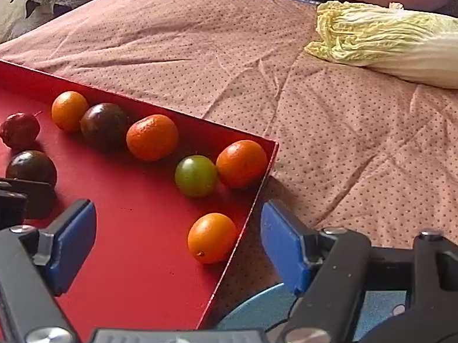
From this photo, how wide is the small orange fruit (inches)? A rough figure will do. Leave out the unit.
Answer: 1
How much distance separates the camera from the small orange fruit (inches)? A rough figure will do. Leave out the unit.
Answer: 10
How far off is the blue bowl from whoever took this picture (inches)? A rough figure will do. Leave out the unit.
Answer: 9
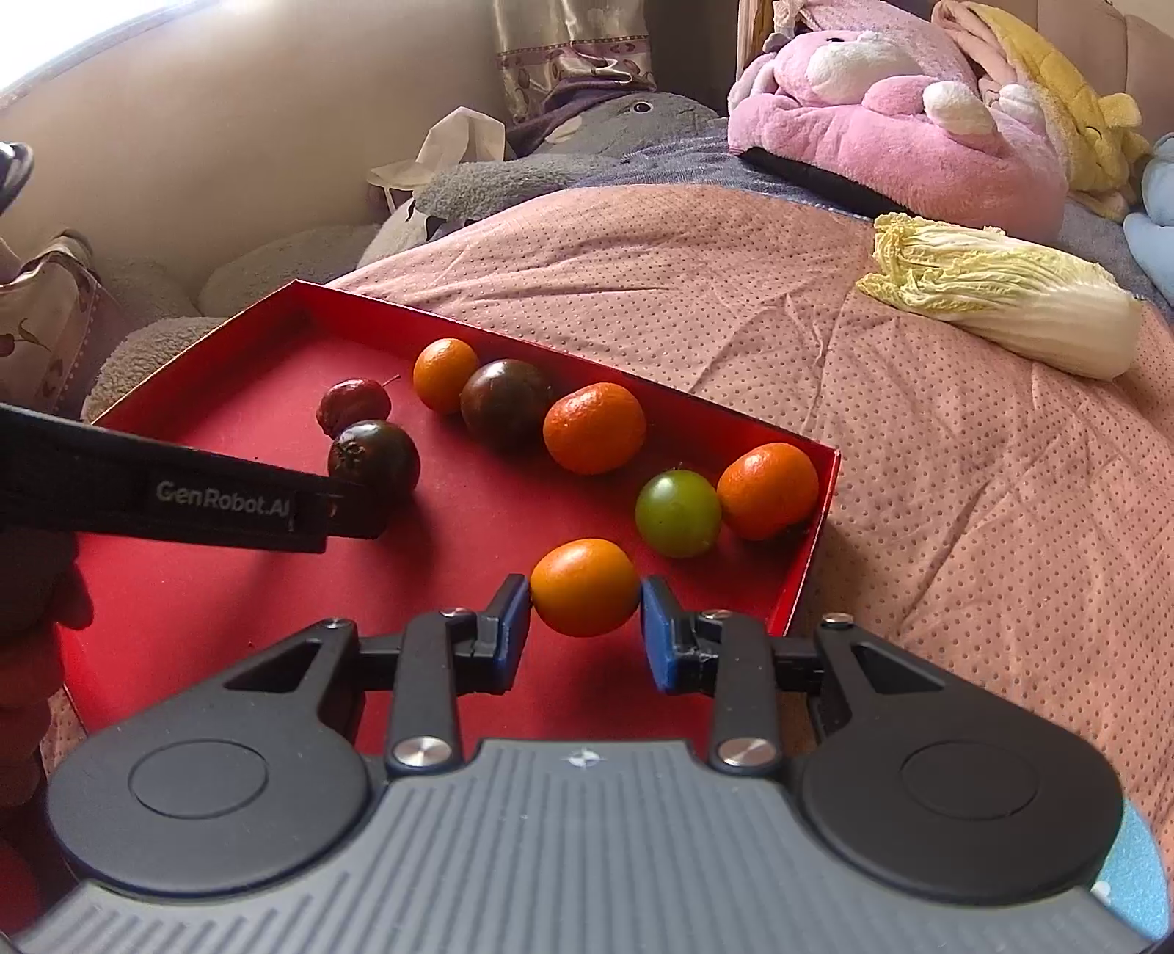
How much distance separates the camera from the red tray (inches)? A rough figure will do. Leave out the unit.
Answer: 11
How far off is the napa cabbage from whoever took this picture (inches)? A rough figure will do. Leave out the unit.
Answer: 10
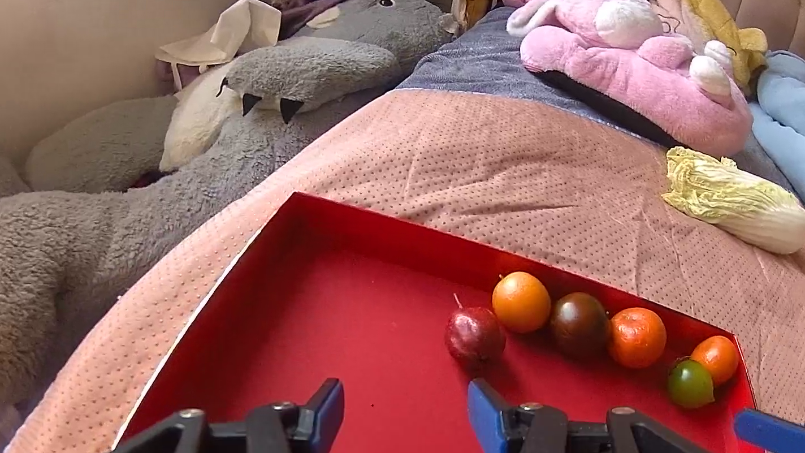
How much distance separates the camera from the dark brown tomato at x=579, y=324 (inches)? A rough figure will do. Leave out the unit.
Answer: 9
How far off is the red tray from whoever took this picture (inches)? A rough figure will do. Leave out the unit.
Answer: 9
